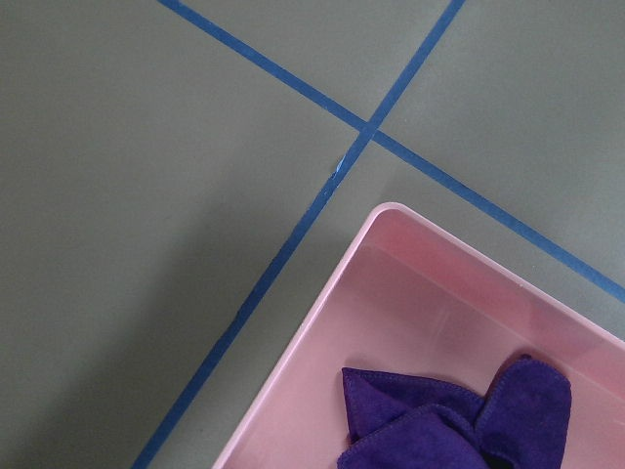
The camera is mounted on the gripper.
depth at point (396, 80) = 0.383 m
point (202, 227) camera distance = 0.361 m
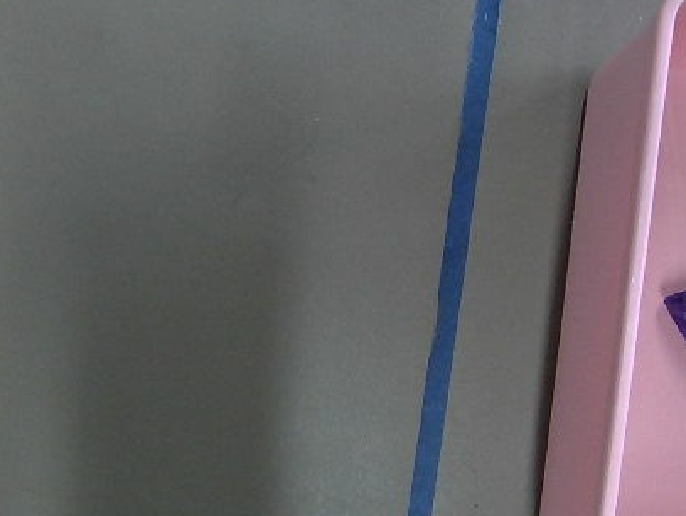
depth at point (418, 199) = 0.325 m
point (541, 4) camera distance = 0.315 m
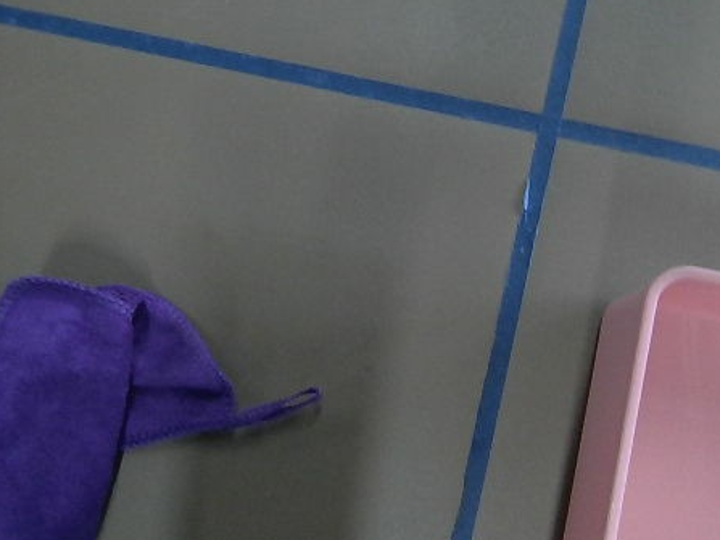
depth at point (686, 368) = 0.362 m
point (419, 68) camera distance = 0.384 m
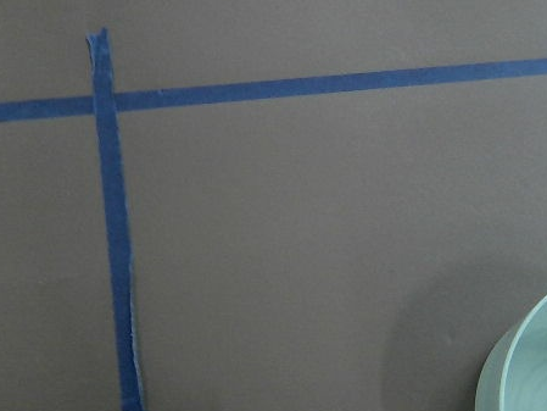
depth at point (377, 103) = 0.291 m
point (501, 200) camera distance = 0.281 m
